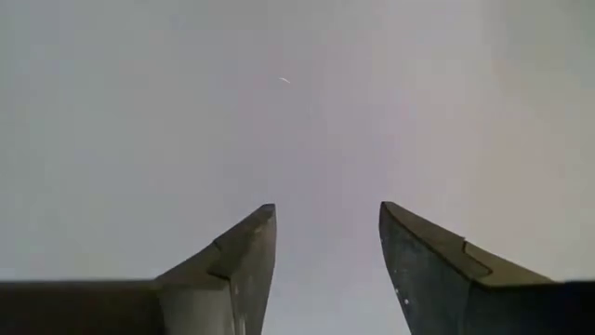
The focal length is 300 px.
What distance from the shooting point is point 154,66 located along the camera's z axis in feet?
0.631

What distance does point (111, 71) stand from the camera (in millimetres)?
193

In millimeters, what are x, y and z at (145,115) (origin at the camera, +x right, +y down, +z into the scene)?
(-96, -33, 191)

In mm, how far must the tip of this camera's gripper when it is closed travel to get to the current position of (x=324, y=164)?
82

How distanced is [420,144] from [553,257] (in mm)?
106

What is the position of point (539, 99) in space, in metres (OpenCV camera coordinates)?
(0.150, -0.043, 0.187)

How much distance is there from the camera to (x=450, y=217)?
0.609ft

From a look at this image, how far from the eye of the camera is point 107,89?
19.2 centimetres

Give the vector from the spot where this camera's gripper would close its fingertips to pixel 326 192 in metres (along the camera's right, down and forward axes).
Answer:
(0.007, -0.004, 0.078)

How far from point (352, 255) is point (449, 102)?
0.367ft

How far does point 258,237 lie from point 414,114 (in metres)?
0.147

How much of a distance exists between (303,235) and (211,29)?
0.143m

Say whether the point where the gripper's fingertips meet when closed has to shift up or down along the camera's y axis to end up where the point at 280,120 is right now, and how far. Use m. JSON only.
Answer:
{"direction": "up", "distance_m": 0.048}

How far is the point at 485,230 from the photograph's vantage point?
18.5 cm

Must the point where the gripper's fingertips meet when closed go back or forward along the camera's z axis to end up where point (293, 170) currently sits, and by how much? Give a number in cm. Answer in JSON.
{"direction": "forward", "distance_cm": 7.9}

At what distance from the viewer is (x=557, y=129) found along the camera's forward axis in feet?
0.611

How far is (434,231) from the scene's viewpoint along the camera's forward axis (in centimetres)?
8.0

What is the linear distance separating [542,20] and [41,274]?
0.353m

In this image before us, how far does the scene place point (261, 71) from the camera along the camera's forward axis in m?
0.191

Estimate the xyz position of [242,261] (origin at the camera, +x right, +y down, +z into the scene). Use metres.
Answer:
(-0.012, 0.020, 0.066)

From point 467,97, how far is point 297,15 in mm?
118

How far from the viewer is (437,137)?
18.7 cm
